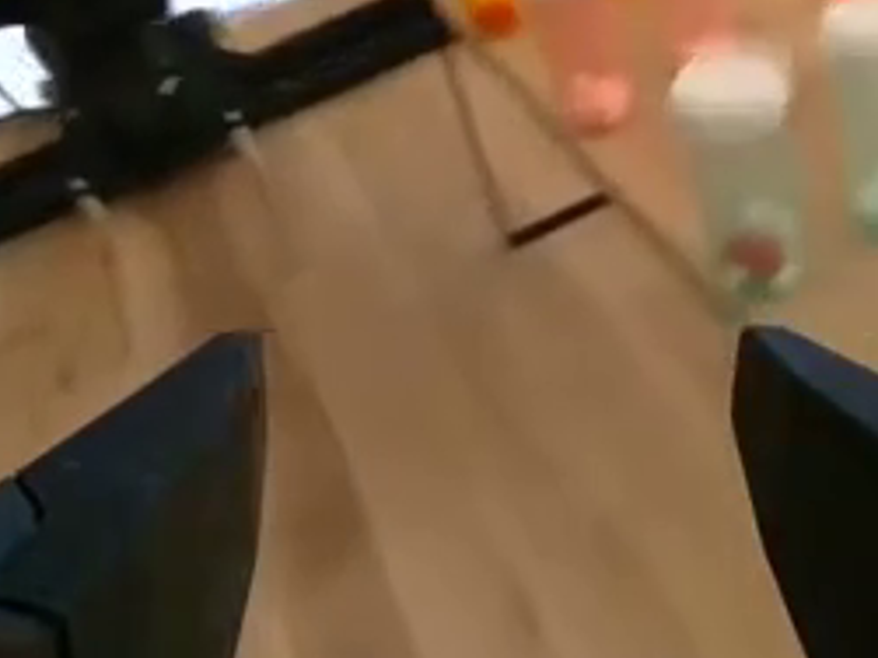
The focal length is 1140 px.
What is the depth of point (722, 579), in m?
0.391
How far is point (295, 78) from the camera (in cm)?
76.9
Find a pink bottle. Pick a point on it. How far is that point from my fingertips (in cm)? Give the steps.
Where the fingertips would meet: at (520, 373), depth: about 10.9 cm
Pink bottle: at (571, 8), depth: about 34.4 cm
Forward = object depth - fingertip depth = 34.4 - 10.9 = 23.5 cm
Right of the fingertips: about 3.8 cm
Down from the fingertips: about -7.0 cm
Total distance = sqrt(forward^2 + right^2 + down^2) = sqrt(23.5^2 + 3.8^2 + (-7.0)^2) = 24.8 cm
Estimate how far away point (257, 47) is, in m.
0.854
